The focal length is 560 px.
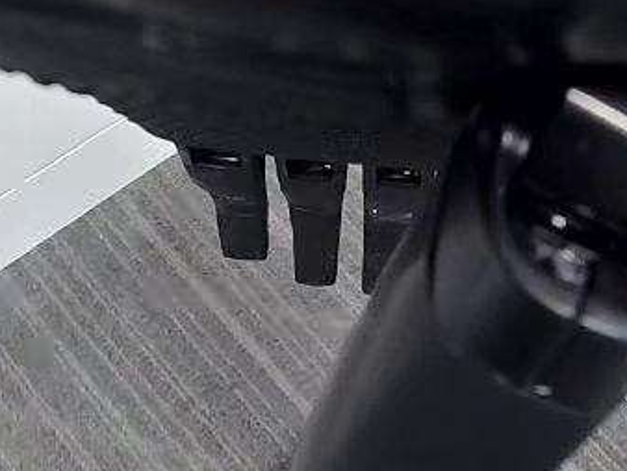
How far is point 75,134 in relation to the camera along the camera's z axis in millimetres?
624

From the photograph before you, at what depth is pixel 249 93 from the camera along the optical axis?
0.215 feet

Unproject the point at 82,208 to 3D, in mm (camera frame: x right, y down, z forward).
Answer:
(-259, -27, 703)

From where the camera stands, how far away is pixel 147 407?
23.82 inches

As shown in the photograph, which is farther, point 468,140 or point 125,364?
point 125,364

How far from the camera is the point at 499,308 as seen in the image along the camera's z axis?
0.167 feet

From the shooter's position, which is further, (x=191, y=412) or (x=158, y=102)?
(x=191, y=412)

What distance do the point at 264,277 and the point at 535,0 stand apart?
0.612 m

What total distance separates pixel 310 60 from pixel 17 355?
26.47 inches

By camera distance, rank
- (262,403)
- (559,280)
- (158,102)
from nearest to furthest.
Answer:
1. (559,280)
2. (158,102)
3. (262,403)

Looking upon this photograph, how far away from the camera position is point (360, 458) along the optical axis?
2.76 inches

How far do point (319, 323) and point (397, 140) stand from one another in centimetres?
56.6

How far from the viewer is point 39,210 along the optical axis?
664mm

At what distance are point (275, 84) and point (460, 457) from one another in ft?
0.154

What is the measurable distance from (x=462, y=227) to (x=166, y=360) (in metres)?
0.610

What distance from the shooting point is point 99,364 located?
627mm

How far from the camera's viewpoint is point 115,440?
23.35 inches

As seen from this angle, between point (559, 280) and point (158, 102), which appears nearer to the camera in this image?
point (559, 280)

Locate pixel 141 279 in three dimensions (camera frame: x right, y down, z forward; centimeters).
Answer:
(-18.7, 5.1, 66.2)

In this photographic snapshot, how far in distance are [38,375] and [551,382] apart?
66.6 centimetres

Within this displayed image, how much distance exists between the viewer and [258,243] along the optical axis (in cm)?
15.0

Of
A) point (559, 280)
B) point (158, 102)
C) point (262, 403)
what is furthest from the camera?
point (262, 403)

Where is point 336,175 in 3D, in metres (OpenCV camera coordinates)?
(0.005, -0.012, 0.115)
